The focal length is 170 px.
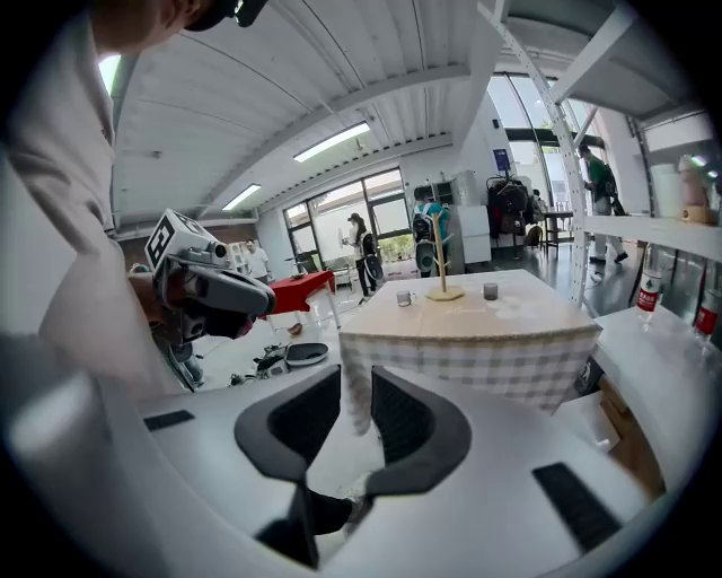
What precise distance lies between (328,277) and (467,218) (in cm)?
258.2

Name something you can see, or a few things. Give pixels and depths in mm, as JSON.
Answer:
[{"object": "tree", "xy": [441, 265], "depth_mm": 651}]

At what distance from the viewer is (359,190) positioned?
380.0cm

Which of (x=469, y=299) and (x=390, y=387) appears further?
(x=469, y=299)

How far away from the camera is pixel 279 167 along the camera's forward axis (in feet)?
9.09

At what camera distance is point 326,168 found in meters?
3.43

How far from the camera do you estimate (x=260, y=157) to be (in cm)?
201.0

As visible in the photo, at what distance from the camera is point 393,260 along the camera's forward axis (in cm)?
405.6

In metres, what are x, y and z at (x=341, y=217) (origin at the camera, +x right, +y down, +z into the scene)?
(-0.459, -1.751, 4.159)

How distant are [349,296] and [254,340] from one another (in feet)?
6.53

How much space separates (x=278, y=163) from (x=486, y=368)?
12.577 ft

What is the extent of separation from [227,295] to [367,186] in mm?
4301

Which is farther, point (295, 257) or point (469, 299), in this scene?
point (295, 257)

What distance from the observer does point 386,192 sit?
3.62m

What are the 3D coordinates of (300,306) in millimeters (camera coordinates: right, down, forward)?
(-588, 206, 1655)

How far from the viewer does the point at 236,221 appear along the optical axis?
398.4 centimetres

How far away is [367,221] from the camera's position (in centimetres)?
398.6

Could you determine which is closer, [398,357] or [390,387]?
[390,387]
